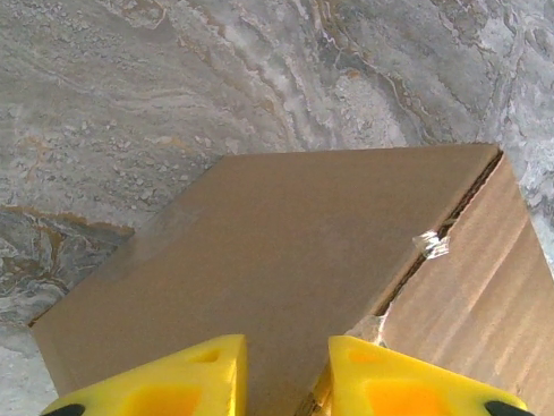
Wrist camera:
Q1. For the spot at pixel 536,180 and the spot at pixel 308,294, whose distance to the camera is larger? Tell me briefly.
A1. That's the spot at pixel 536,180.

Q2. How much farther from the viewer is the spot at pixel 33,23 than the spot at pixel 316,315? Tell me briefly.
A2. About 3.5 inches.

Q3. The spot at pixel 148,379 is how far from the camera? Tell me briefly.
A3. The depth is 2.8 inches.

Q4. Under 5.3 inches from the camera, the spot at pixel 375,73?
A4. No.

